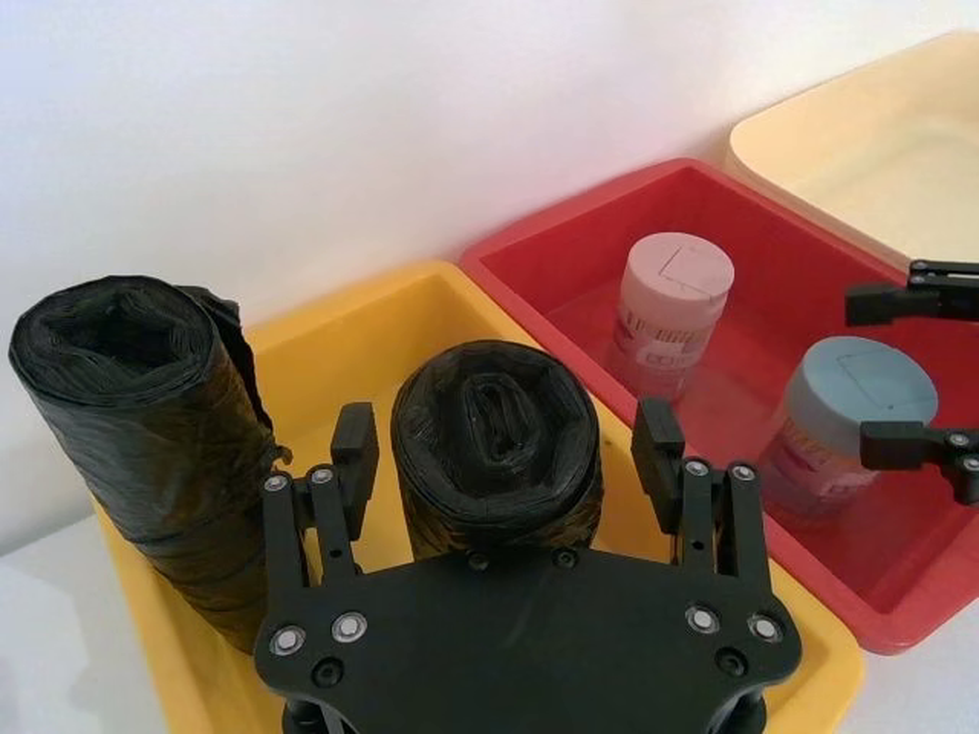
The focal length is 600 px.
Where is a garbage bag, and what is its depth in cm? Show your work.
Location: (493, 461)
Edge pixels: (393, 454), (598, 439)
Span in pixels = sqrt((598 - 393)^2 + (454 - 439)^2) = 206 px
Actual span: about 4.8 cm
Distance from the camera = focal length * actual span / span in pixels = 600 * 4.8 / 206 = 14.0 cm
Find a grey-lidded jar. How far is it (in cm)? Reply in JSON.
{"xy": [845, 401], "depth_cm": 23.1}
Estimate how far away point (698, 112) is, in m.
0.381
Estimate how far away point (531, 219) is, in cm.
33.8
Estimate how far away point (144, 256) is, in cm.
21.9
